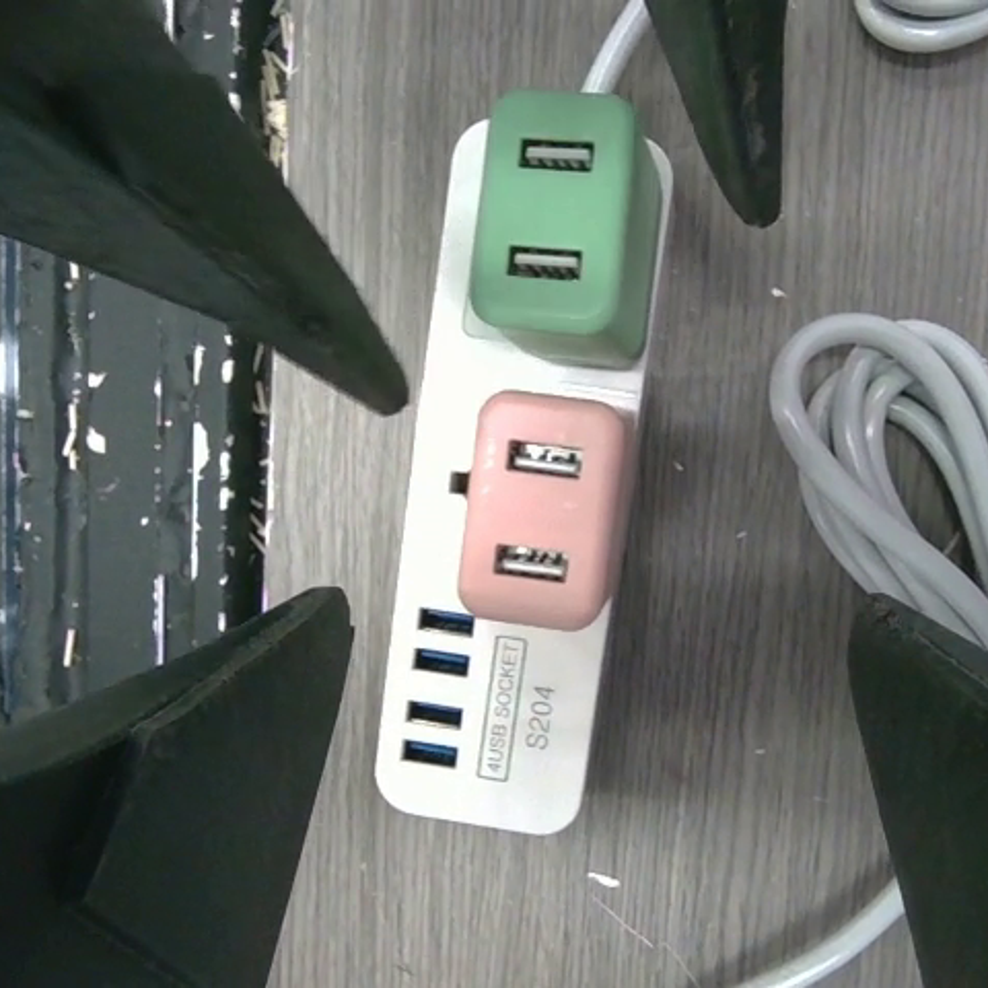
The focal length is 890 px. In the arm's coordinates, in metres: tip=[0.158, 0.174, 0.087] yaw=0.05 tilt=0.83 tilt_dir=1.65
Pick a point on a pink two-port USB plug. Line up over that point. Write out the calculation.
Pink two-port USB plug: at (550, 488)
Where the gripper would land: (591, 610)
Gap right in the image ≈ -0.007 m
Gap up in the image ≈ 0.020 m
Image right, in the arm's axes = (cos(yaw), sin(yaw)) = (cos(0.05), sin(0.05)) = (0.999, 0.050)
Image up, in the arm's axes = (-sin(yaw), cos(yaw)) = (-0.050, 0.999)
Move = gap right × image right + gap up × image up = -0.007 × (0.999, 0.050) + 0.020 × (-0.050, 0.999) = (-0.008, 0.020) m
New position = tip + move = (0.158, 0.174) + (-0.008, 0.020) = (0.150, 0.194) m
Distance to move = √((-0.008)² + 0.020²) = 0.022 m
Already lined up (within 0.02 m)? 0.022 ≥ 0.02, so no
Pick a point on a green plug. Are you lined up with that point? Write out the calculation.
Green plug: at (562, 278)
Where the gripper would land: (591, 610)
Gap right in the image ≈ -0.005 m
Gap up in the image ≈ 0.055 m
Image right, in the arm's axes = (cos(yaw), sin(yaw)) = (cos(0.05), sin(0.05)) = (0.999, 0.050)
Image up, in the arm's axes = (-sin(yaw), cos(yaw)) = (-0.050, 0.999)
Move = gap right × image right + gap up × image up = -0.005 × (0.999, 0.050) + 0.055 × (-0.050, 0.999) = (-0.008, 0.055) m
New position = tip + move = (0.158, 0.174) + (-0.008, 0.055) = (0.150, 0.229) m
Distance to move = √((-0.008)² + 0.055²) = 0.056 m
Lined up (within 0.02 m)? 0.056 ≥ 0.02, so no
